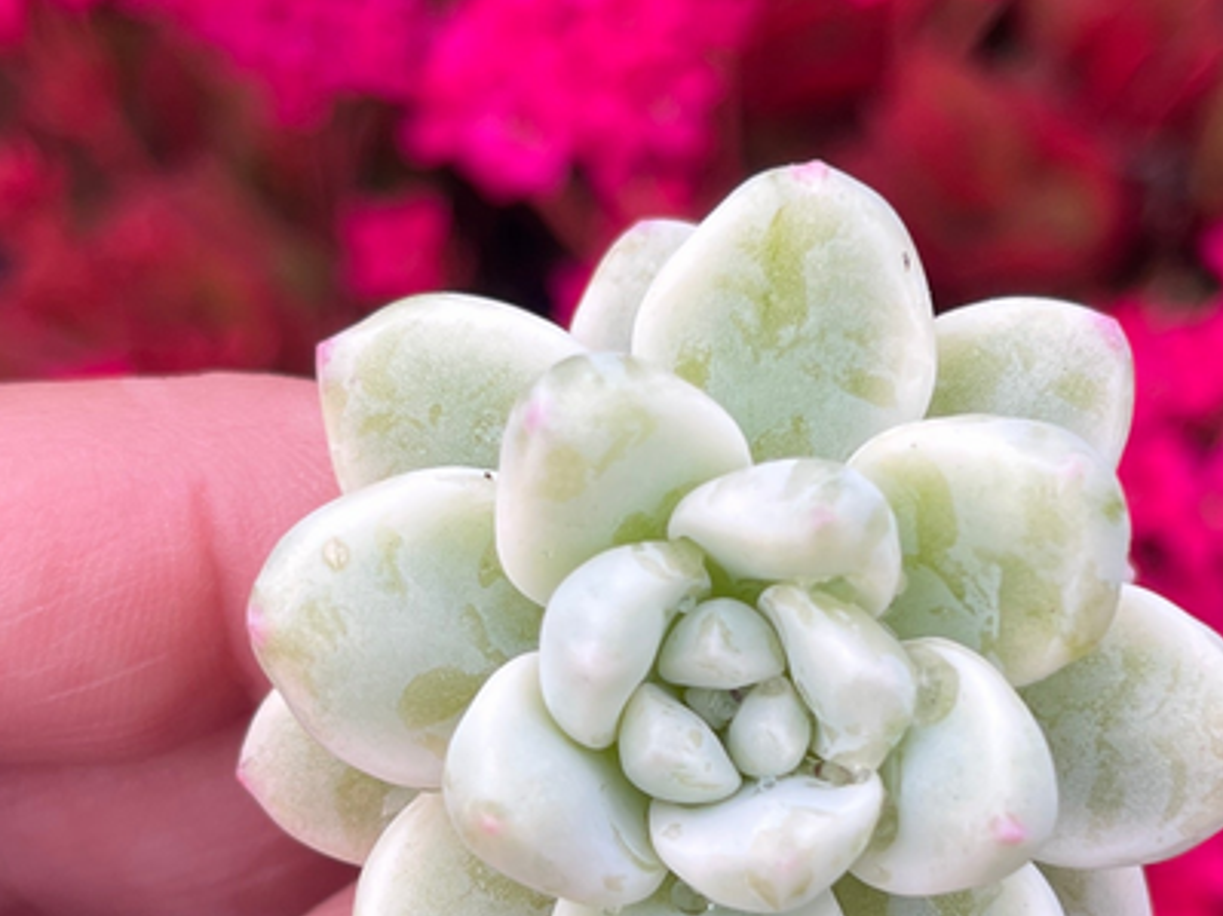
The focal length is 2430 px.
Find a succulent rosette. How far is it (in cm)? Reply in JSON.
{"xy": [740, 681], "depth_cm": 12.2}
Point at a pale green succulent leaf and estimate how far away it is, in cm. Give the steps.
Pixel: (390, 620)
Endpoints: (344, 761), (439, 470)
Span in pixels = √((439 − 344)² + (761 − 470)²) = 306 px
True span ≈ 1.6 cm
Depth = focal length × true span / span in pixels = 2430 × 1.6 / 306 = 12.7 cm
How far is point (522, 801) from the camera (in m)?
0.12
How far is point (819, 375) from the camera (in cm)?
12.8
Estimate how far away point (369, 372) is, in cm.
12.8
